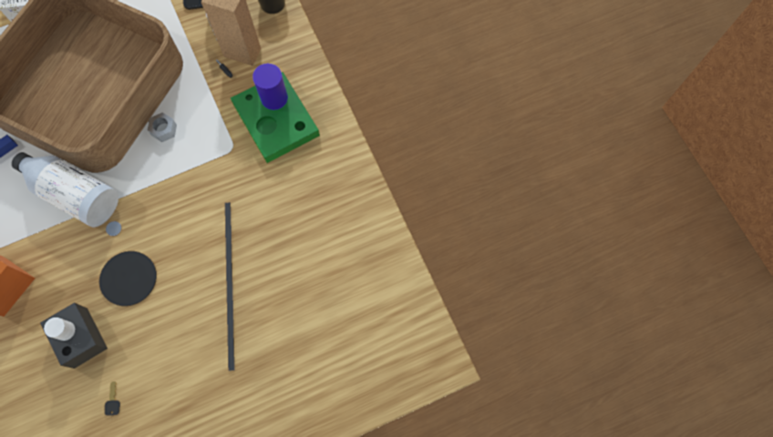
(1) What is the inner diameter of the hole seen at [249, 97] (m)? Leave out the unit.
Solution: 0.012
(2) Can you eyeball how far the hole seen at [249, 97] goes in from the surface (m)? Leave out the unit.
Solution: 0.008
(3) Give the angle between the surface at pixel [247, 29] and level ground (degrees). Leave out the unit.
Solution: 90
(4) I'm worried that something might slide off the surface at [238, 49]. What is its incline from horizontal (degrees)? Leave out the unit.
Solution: 90
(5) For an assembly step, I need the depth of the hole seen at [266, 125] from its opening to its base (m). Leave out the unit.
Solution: 0.008
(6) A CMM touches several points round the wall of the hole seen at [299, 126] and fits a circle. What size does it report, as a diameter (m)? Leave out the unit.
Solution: 0.018
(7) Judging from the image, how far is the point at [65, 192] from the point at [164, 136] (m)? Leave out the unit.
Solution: 0.173
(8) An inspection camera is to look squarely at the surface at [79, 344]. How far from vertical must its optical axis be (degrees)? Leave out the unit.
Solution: 0
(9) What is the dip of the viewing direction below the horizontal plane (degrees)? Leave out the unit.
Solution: 71
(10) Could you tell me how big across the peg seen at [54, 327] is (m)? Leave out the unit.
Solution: 0.027
